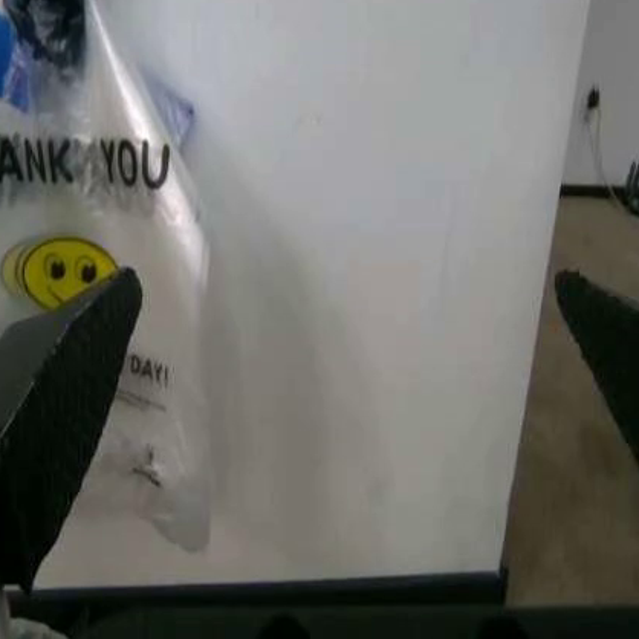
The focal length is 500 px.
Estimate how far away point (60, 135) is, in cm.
45.0
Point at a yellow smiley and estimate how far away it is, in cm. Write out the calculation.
Location: (48, 271)
Edge pixels: (11, 291), (92, 243)
Apparent size = √((92 - 11)² + (291 - 243)²) = 94 px
True size ≈ 9.0 cm
Depth = focal length × true size / apparent size = 500 × 9.0 / 94 = 47.9 cm
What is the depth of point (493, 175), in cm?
51.4
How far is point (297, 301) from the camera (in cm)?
53.5
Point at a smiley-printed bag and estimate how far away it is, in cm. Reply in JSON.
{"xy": [25, 176], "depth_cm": 45.6}
